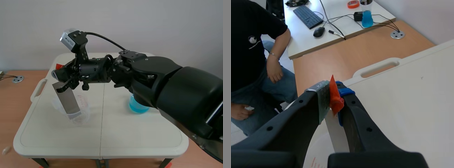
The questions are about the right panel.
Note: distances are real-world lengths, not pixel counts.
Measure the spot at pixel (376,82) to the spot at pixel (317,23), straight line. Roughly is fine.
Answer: 0.78 m
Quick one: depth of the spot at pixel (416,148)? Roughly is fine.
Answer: 0.23 m
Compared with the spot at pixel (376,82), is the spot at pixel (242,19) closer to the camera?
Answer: no
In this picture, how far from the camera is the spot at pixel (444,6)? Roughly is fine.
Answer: 0.53 m
